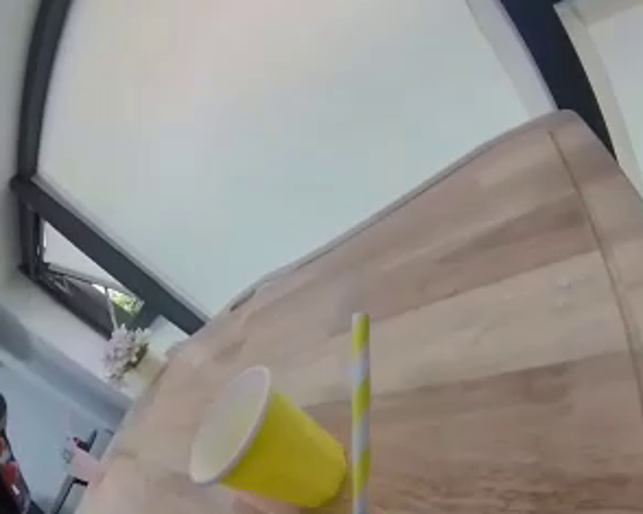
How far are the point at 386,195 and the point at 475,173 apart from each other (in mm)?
550

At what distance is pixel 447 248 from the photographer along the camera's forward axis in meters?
0.29

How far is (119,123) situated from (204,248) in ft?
1.73

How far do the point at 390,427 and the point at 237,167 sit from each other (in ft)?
3.19

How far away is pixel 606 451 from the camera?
0.274ft

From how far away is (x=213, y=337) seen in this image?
0.73m

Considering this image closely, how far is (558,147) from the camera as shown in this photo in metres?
0.29

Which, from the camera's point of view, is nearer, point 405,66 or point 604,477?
point 604,477

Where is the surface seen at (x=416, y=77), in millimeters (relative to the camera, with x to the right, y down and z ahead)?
(194, -404, 719)

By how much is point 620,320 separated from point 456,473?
0.11 metres

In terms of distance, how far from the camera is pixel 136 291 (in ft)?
4.90

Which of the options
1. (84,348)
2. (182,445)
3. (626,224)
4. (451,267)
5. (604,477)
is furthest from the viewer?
(84,348)

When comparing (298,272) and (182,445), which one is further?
(298,272)

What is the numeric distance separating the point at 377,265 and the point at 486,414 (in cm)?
24.2

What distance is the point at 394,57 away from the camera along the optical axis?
710 mm

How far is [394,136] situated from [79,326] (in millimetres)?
2225

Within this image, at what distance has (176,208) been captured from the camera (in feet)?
4.00

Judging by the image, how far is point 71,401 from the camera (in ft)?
7.18

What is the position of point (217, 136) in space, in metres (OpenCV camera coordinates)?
(-0.297, -0.353, 0.985)

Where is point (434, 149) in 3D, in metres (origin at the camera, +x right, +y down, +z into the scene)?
(0.262, -0.268, 0.797)

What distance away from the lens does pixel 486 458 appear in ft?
0.39

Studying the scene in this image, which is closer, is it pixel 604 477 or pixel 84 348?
pixel 604 477

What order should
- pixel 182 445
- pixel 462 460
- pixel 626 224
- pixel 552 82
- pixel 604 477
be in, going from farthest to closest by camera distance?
pixel 552 82 → pixel 182 445 → pixel 626 224 → pixel 462 460 → pixel 604 477
